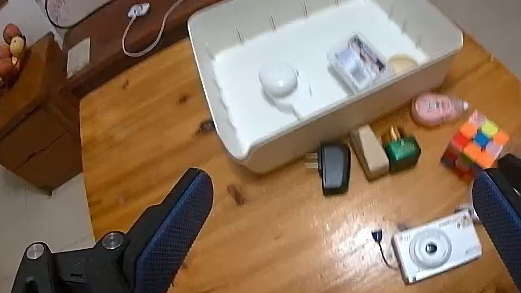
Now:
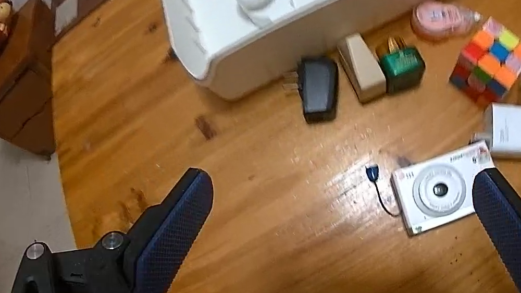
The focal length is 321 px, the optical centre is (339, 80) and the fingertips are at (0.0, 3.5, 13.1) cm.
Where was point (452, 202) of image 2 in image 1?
[440, 257]
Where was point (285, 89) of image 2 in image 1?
[306, 167]
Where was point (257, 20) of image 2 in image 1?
[282, 106]
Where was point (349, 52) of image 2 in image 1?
[360, 140]
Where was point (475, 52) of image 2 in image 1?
[462, 141]
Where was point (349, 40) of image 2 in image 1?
[360, 131]
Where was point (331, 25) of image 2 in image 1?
[346, 117]
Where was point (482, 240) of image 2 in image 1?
[466, 286]
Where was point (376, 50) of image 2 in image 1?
[382, 137]
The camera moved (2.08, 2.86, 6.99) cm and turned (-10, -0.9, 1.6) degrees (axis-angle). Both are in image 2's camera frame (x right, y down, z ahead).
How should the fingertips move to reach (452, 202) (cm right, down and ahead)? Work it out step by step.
In image 1: (440, 257)
Lens distortion: too large to triangulate
Depth by eye: about 22.9 cm
Right of the camera: about 8.9 cm
Down from the camera: about 9.6 cm
Offset = (right, down, depth) - fingertips = (8.9, 9.6, 22.9) - (0.0, 3.5, 13.1) = (8.9, 6.1, 9.8) cm
If I closed now, would that point be between the fingertips? no
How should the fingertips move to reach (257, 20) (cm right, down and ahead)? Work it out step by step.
In image 1: (282, 106)
Lens distortion: too large to triangulate
Depth by eye: about 34.0 cm
Right of the camera: about -9.0 cm
Down from the camera: about -6.6 cm
Offset = (right, down, depth) - fingertips = (-9.0, -6.6, 34.0) - (0.0, 3.5, 13.1) = (-9.0, -10.1, 20.9) cm
If I closed now, would that point be between the fingertips? no
